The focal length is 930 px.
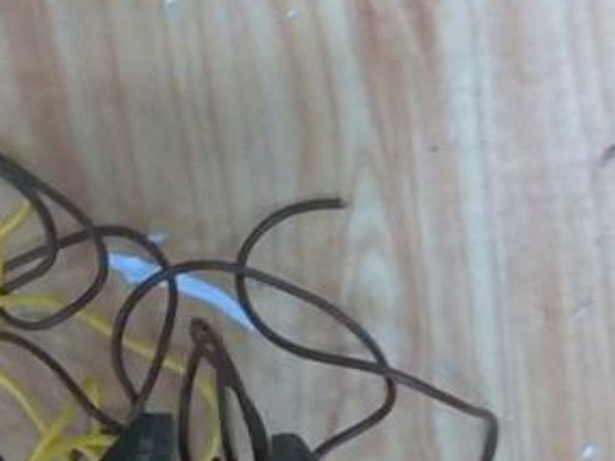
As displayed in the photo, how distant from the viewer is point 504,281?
17.4 cm

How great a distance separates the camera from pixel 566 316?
0.576 feet

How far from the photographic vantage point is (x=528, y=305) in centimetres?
17.5

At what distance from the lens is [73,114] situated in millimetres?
168

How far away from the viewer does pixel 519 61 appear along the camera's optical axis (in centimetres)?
16.2

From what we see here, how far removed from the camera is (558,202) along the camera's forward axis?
0.169 metres

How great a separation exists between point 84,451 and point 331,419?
0.052 metres

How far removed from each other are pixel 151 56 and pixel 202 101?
0.012 metres

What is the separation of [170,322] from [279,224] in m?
0.029

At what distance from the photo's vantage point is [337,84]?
6.47 inches

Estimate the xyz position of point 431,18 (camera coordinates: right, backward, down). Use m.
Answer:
(0.020, -0.161, -0.035)

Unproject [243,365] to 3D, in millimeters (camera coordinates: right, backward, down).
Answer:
(-13, -182, 27)

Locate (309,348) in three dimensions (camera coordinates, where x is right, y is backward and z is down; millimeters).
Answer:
(0, -180, 23)

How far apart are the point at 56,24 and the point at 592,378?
118mm

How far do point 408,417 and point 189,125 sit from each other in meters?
0.071

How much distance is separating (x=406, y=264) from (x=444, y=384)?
2.6 centimetres

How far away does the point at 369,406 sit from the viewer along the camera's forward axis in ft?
0.600

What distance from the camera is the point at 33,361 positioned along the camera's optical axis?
18.3 cm
